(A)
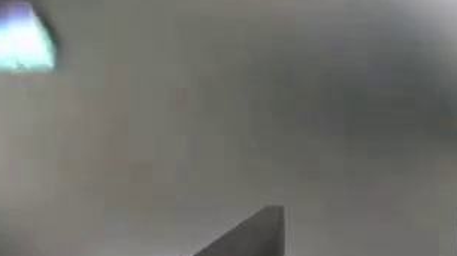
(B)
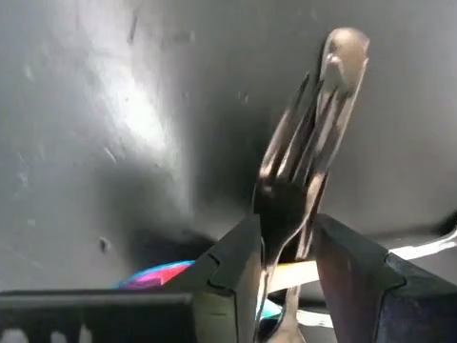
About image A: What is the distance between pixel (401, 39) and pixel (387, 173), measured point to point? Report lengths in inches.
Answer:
2.0 in
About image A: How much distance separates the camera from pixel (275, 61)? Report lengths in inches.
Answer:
7.2 in
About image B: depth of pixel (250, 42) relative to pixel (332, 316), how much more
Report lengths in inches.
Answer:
1.0 in
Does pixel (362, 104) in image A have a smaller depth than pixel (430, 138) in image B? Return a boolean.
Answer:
False
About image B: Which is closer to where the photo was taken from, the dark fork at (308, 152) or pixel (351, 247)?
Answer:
Pixel (351, 247)
